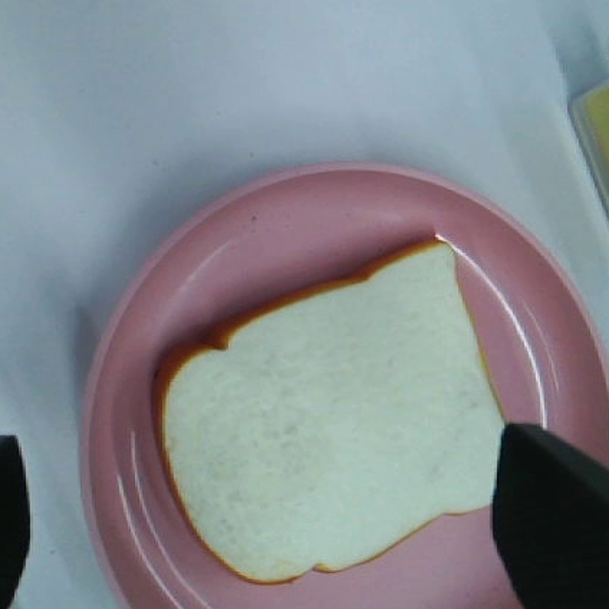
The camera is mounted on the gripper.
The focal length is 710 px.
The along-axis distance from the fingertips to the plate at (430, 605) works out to 5.0 inches.
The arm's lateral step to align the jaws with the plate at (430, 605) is 2.9 inches right.
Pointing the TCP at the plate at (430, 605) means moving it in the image down.
